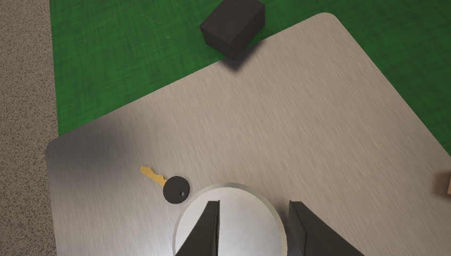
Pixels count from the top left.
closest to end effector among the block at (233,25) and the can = the can
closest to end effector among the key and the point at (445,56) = the key
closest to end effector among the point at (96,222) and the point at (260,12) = the point at (96,222)
